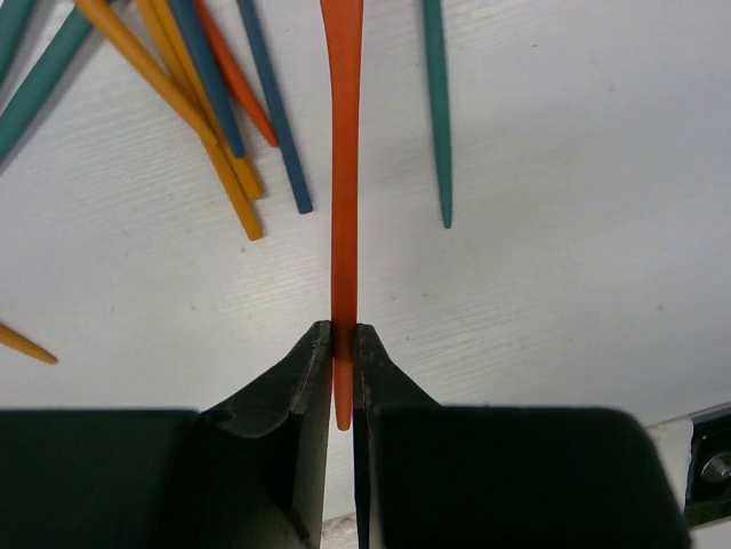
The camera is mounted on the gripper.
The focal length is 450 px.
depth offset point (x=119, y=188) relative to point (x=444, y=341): -0.056 m
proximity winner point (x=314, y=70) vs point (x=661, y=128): point (x=314, y=70)
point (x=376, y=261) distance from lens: 0.218 m
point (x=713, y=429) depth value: 0.298 m
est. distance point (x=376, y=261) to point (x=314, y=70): 0.089 m
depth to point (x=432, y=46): 0.179 m
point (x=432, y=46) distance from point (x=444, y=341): 0.144 m
